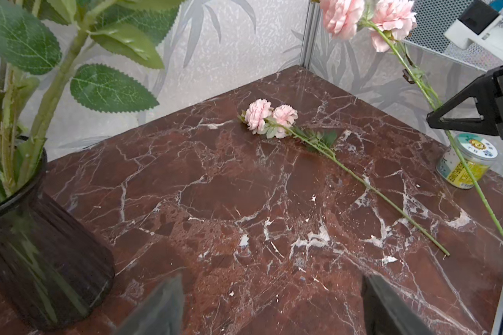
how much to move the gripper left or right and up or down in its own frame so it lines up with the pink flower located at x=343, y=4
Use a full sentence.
The in-plane displacement from the gripper axis to the pink flower located at x=343, y=4 amounts to 8.8 centimetres right and 9.1 centimetres up.
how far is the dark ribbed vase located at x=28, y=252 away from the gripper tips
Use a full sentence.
The gap from the gripper tips to the dark ribbed vase located at x=28, y=252 is around 27.6 centimetres.
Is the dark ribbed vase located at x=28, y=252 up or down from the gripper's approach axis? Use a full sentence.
For pointing at the dark ribbed vase located at x=28, y=252, the required vertical shift in the gripper frame is down.
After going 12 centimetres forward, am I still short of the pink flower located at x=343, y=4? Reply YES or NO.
YES
